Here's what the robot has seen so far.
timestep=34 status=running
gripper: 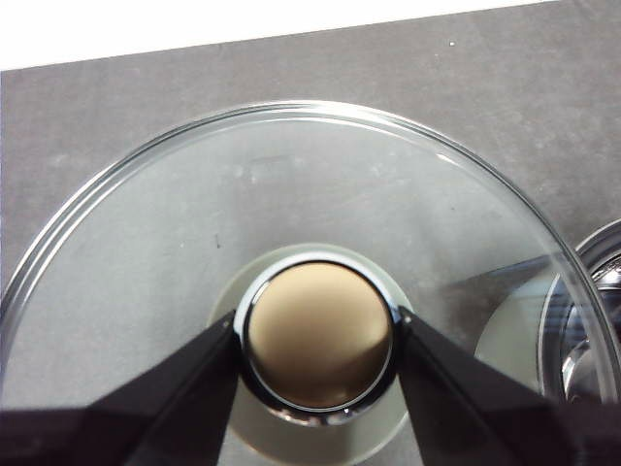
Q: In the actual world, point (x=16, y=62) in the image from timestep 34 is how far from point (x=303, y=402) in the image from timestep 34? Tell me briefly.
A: About 0.620 meters, straight-line.
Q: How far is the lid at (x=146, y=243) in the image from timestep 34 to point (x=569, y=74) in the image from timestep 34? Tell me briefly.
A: ~0.522 meters
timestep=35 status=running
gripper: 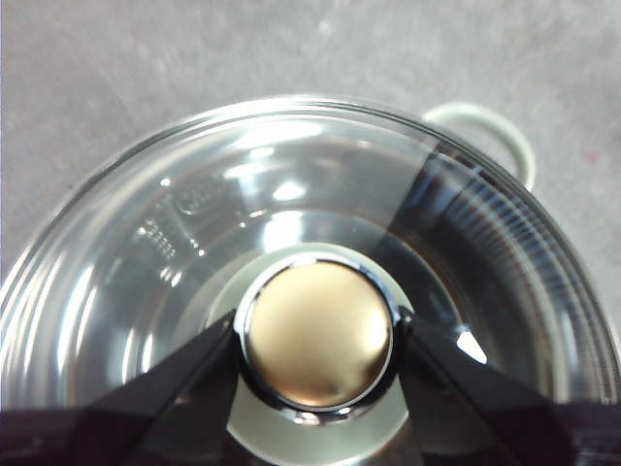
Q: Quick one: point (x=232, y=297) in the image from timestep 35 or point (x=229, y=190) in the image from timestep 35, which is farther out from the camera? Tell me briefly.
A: Looks like point (x=229, y=190) in the image from timestep 35.
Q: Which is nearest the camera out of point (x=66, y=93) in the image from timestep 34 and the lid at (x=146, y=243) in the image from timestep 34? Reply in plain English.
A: The lid at (x=146, y=243) in the image from timestep 34, it seems.
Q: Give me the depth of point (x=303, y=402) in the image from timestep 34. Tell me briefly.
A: Roughly 0.104 meters from the viewpoint.
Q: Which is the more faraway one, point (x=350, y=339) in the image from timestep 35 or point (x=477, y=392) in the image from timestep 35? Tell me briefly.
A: Looks like point (x=350, y=339) in the image from timestep 35.
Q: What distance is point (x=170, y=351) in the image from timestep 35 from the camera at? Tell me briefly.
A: Roughly 0.204 meters.
